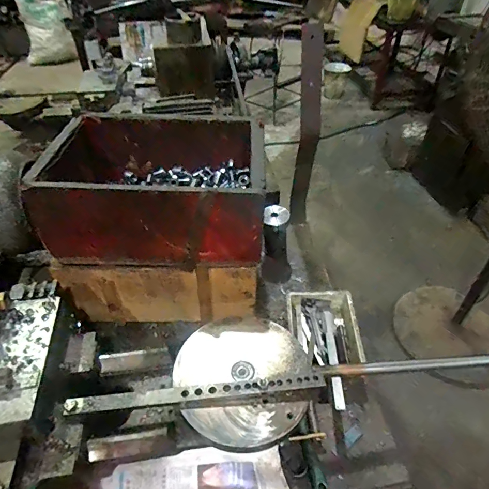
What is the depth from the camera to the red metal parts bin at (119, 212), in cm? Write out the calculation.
Edge pixels: (21, 188), (265, 192)
True size across the view ≈ 42.9 cm
Apparent size = √((265 − 21)² + (192 − 188)²) = 244 px
Focal length ≈ 380 px
Depth = focal length × true size ÷ apparent size = 380 × 42.9 ÷ 244 = 66.8 cm
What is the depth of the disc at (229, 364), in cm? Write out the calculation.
Edge pixels: (173, 365), (307, 365)
True size across the view ≈ 18.4 cm
Apparent size = 307 − 173 = 134 px
Depth = focal length × true size ÷ apparent size = 380 × 18.4 ÷ 134 = 52.2 cm
